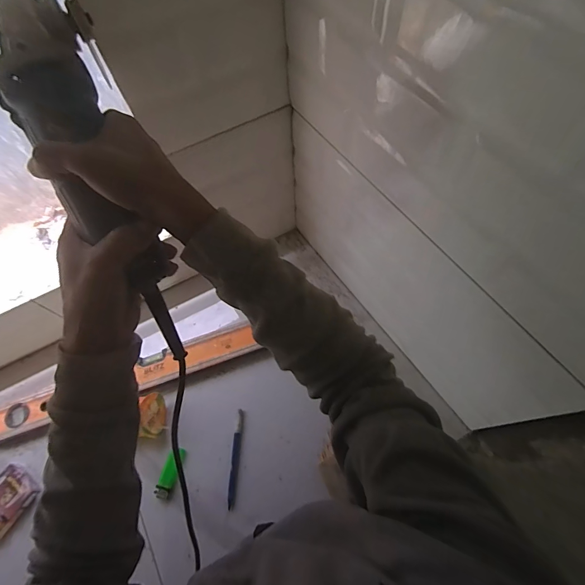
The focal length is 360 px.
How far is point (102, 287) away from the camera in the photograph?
290 mm

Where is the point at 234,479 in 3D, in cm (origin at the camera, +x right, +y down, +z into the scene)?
(-9.3, 30.1, 58.4)

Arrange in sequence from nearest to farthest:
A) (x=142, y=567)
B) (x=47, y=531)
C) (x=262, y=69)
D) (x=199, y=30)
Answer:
(x=47, y=531) < (x=199, y=30) < (x=262, y=69) < (x=142, y=567)

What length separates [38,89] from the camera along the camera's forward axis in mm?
271

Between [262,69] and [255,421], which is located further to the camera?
[255,421]

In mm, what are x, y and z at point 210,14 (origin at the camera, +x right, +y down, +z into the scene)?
(-82, -277, 364)

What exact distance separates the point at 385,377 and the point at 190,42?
0.38m

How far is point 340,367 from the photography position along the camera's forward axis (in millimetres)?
314

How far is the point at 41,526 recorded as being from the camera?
30.6cm

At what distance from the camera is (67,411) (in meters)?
0.29

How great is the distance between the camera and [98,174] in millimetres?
271

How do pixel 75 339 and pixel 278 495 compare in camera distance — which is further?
pixel 278 495

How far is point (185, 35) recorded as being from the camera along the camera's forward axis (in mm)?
366

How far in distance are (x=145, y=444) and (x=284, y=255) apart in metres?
0.42

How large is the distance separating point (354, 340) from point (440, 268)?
169 mm

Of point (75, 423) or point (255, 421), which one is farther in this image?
point (255, 421)

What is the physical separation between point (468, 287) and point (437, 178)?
12.5 centimetres

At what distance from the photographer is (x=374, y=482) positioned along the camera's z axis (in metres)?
0.23

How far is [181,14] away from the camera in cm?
35.1

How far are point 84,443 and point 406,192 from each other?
39.2cm

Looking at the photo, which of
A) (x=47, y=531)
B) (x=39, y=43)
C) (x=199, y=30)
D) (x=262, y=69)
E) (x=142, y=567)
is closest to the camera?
(x=39, y=43)

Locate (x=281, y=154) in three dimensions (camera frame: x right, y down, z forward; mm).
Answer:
(-18, -219, 578)

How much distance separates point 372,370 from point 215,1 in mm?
383
